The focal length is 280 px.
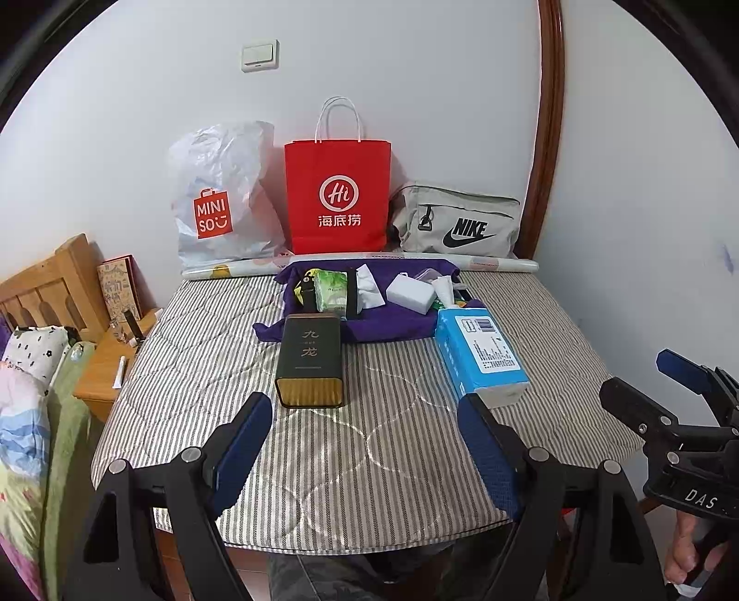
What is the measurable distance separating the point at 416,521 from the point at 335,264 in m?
0.49

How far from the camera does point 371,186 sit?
1.884 ft

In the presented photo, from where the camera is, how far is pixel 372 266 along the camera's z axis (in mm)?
593

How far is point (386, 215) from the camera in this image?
625 millimetres

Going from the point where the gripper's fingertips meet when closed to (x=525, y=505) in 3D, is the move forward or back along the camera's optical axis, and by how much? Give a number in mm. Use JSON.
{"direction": "back", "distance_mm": 77}

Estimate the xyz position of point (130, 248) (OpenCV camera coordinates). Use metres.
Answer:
(-0.733, -0.228, 0.639)

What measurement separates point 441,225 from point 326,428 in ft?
1.69

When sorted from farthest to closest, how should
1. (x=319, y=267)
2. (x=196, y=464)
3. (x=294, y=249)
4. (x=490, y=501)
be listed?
1. (x=294, y=249)
2. (x=319, y=267)
3. (x=490, y=501)
4. (x=196, y=464)

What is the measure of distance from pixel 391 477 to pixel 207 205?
0.58 m

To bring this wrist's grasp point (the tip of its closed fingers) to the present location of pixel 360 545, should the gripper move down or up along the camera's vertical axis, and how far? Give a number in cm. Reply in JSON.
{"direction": "down", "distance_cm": 19.1}

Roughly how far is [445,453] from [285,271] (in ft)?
1.45

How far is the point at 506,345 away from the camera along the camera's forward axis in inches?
14.61

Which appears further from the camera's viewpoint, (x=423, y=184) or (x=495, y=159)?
(x=495, y=159)

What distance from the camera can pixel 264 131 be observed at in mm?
475

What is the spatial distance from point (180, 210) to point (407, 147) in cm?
57.3

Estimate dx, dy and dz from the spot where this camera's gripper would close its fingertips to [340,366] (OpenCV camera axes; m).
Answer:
(-0.029, 0.019, 0.201)

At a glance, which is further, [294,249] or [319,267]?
[294,249]

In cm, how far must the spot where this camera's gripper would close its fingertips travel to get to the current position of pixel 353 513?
20.4

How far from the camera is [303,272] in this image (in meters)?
0.56

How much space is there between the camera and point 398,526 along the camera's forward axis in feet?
0.78

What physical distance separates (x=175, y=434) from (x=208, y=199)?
0.45 m

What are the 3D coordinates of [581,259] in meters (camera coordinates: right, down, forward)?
(0.600, -0.172, 0.605)

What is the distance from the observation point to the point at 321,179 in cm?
55.0

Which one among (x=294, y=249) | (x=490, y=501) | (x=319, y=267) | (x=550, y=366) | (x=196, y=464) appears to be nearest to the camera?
(x=196, y=464)

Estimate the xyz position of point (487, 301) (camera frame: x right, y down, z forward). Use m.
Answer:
(0.259, -0.043, 0.562)

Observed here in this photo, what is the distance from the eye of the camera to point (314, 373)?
316 mm
